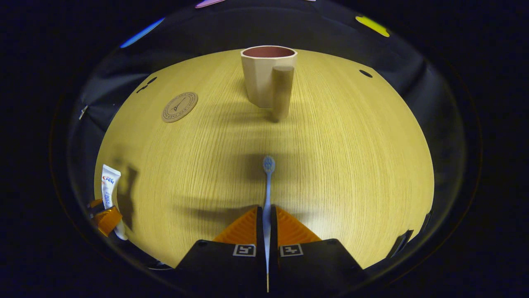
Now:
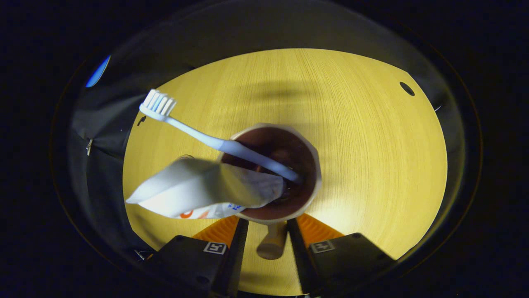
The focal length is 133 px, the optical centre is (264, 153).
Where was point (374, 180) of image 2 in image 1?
[345, 104]
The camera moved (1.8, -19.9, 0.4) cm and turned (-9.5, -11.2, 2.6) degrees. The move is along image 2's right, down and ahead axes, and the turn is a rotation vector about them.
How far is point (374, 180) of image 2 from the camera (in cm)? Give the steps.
Same point in image 1: (345, 104)
Lens distortion: too large to triangulate
Depth by eye ≈ 15.5 cm
